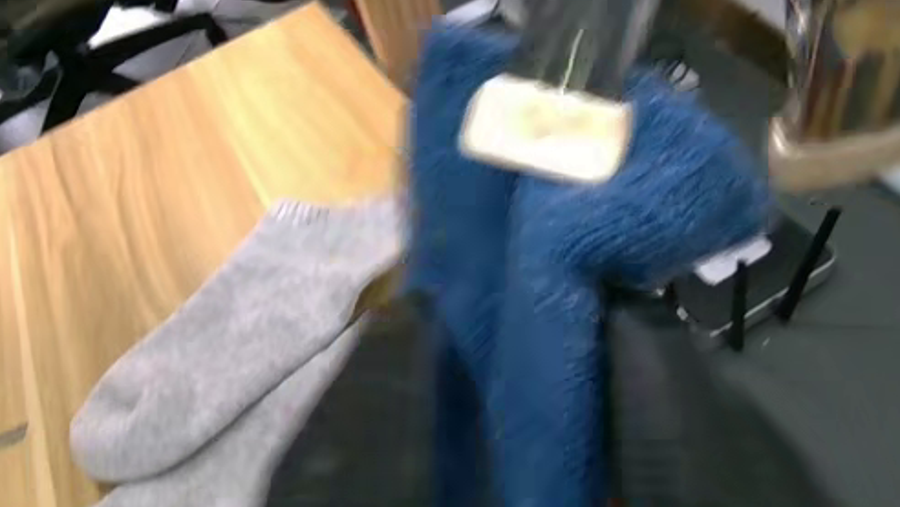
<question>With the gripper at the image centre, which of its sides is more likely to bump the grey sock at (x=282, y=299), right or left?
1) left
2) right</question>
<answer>1)</answer>
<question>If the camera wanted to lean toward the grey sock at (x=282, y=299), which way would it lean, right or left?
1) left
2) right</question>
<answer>1)</answer>
